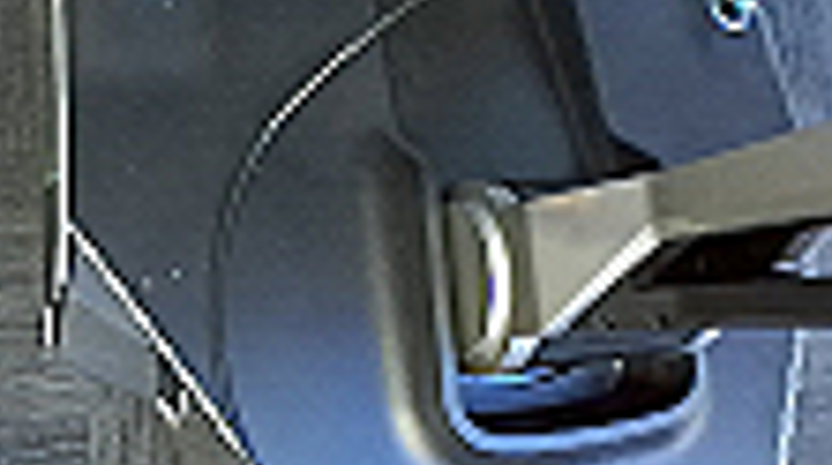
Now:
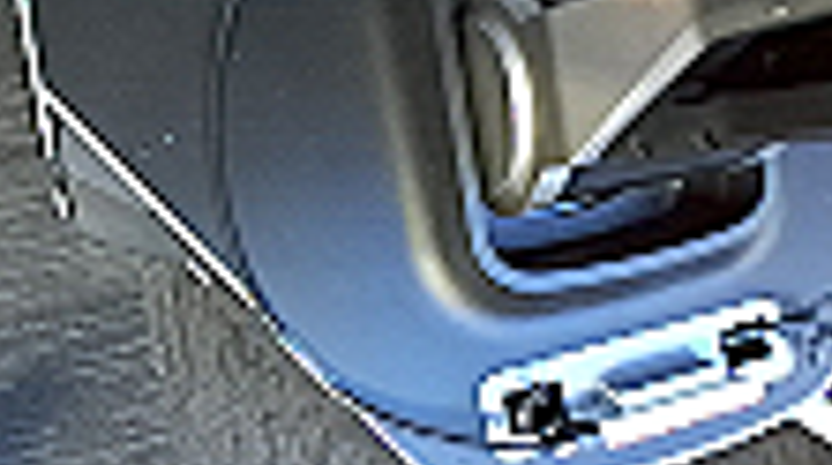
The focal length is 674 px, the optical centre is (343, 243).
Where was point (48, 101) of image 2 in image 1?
[69, 228]
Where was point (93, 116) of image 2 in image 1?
[108, 245]
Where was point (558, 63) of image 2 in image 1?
[533, 246]
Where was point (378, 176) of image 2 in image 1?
[362, 330]
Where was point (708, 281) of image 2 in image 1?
[650, 458]
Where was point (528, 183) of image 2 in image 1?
[498, 350]
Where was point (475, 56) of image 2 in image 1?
[457, 234]
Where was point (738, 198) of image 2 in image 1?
[672, 384]
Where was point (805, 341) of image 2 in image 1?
out of view
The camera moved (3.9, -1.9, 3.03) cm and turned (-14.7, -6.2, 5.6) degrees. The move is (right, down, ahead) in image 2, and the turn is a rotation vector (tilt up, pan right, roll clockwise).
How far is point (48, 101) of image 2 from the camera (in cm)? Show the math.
Match in image 1: (69, 228)
Lens distortion: small
With the camera's turn undone = (69, 228) rotated by (14.7, 6.2, -5.6) degrees = (135, 78)
Disparity in x = 135 - 48 = 87 px
Pixels from centre = 135 - 343 = -208 px
Depth = (focal length × move right - pixels from centre × move ahead) / disparity = (674 × 3.9 - (-208) × 3.03) / 87 = (2628.6 - (-630.24)) / 87 = 3258.84 / 87 = 37.5 cm
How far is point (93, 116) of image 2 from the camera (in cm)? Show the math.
Match in image 1: (108, 245)
Lens distortion: small
With the camera's turn undone = (108, 245) rotated by (14.7, 6.2, -5.6) degrees = (175, 91)
Disparity in x = 175 - 93 = 82 px
Pixels from centre = 175 - 343 = -168 px
Depth = (focal length × move right - pixels from centre × move ahead) / disparity = (674 × 3.9 - (-168) × 3.03) / 82 = (2628.6 - (-509.04)) / 82 = 3137.64 / 82 = 38.3 cm
